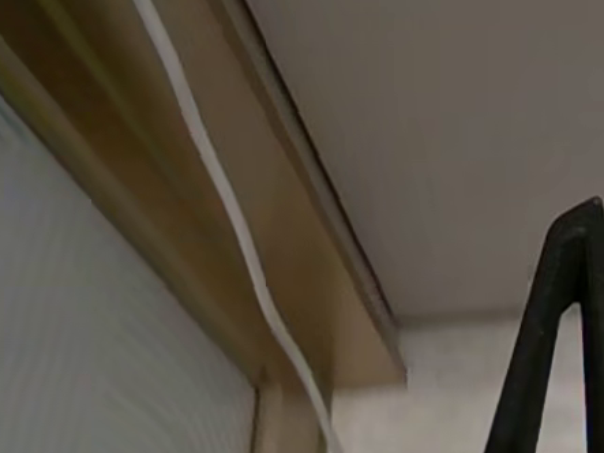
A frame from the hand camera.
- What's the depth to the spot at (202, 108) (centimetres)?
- Roughly 53.0 cm
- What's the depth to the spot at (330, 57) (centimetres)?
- Roughly 55.7 cm
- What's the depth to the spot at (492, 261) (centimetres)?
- Roughly 73.5 cm
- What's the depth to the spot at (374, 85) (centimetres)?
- Roughly 57.0 cm
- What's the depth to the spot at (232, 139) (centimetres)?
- Roughly 55.6 cm
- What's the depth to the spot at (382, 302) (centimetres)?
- Roughly 79.1 cm
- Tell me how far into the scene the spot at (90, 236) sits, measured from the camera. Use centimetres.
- Roughly 52.9 cm
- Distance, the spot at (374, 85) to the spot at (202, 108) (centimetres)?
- Roughly 10.9 cm
